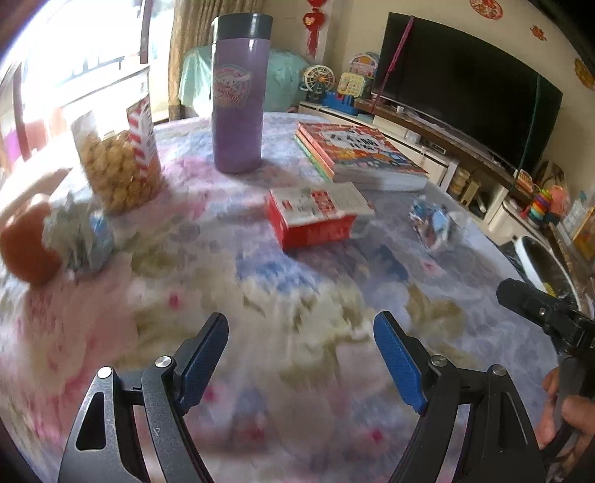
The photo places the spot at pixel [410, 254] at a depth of 7.2 inches.
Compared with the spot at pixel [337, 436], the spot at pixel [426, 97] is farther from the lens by 36.4 inches.
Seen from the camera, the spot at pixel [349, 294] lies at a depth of 5.8 inches.
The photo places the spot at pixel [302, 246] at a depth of 6.7 inches.
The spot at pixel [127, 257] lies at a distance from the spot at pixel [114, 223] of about 2.3 inches.
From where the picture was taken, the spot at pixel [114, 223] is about 6.4 inches away.
